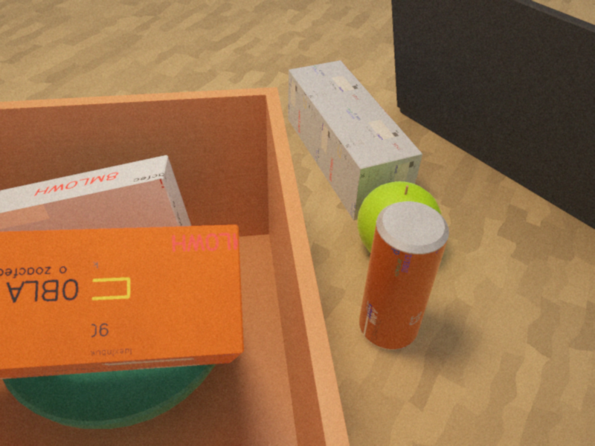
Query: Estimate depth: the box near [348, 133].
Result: 22.7 in
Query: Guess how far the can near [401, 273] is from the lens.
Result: 15.7 in
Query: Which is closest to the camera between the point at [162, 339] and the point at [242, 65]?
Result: The point at [162, 339]
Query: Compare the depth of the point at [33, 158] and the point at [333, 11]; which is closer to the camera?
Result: The point at [33, 158]
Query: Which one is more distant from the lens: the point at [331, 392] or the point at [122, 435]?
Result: The point at [122, 435]
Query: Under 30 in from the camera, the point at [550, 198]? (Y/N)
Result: Y
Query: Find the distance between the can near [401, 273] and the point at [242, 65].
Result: 20.5 in
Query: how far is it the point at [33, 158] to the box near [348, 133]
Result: 11.9 in
